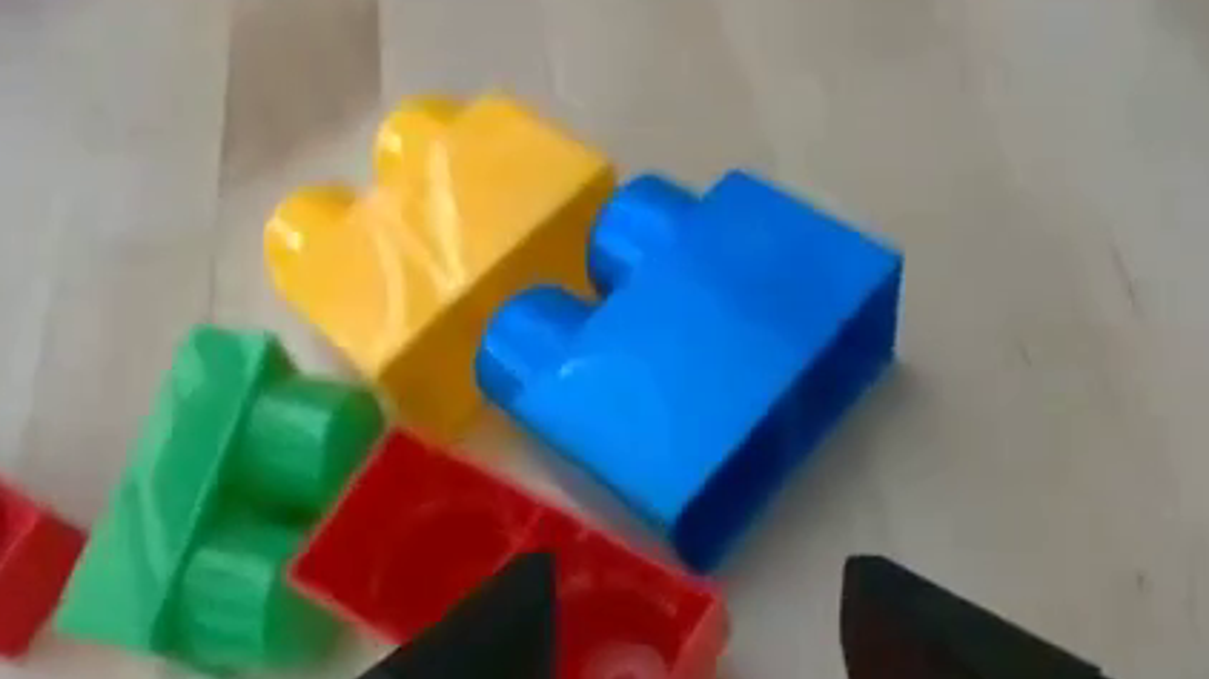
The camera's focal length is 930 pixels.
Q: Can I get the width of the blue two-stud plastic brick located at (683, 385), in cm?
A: 6cm
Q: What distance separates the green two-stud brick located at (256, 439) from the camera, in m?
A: 0.18m
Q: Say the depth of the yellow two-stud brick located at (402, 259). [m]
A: 0.18m
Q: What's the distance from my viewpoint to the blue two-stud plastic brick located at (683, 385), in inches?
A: 6in
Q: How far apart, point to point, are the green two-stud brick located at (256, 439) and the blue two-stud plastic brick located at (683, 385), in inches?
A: 3in
